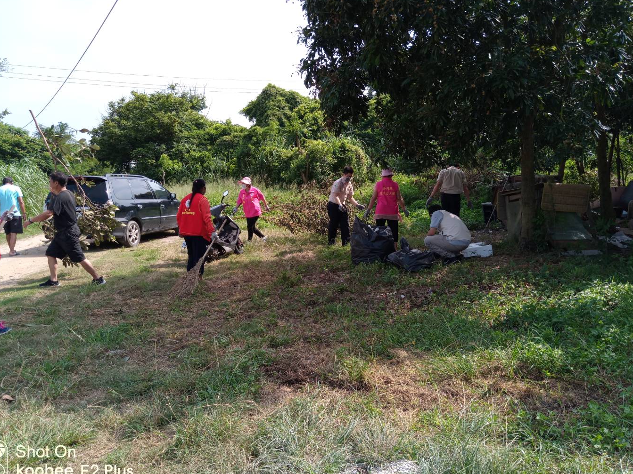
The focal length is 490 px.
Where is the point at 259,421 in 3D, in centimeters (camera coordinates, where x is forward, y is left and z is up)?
(340, 40, -130)

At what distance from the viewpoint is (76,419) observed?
356cm

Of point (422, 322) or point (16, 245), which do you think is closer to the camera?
point (422, 322)

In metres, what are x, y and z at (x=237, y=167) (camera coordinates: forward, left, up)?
(22.99, 3.75, 3.31)

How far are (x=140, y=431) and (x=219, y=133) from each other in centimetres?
2438

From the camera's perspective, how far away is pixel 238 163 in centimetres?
2305

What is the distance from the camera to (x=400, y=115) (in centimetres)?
827

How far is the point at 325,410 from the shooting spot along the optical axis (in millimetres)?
3508

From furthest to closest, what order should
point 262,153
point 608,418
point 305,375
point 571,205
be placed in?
1. point 262,153
2. point 571,205
3. point 305,375
4. point 608,418

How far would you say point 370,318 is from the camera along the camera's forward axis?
567cm

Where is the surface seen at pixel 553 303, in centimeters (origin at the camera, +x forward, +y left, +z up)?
(550, -268, -76)

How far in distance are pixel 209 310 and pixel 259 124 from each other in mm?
22789

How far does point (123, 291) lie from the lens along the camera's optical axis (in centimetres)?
738

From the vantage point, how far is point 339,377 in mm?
4105

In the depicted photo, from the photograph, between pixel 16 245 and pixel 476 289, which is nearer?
pixel 476 289

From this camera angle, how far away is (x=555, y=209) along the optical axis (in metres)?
8.22

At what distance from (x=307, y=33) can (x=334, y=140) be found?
1287cm

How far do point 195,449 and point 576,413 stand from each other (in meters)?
2.63

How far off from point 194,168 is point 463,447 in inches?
894

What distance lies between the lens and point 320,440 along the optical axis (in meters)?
3.16

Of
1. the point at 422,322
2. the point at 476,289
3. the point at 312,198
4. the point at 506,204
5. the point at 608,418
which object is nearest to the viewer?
the point at 608,418

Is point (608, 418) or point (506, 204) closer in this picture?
point (608, 418)

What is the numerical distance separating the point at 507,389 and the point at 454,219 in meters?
4.28
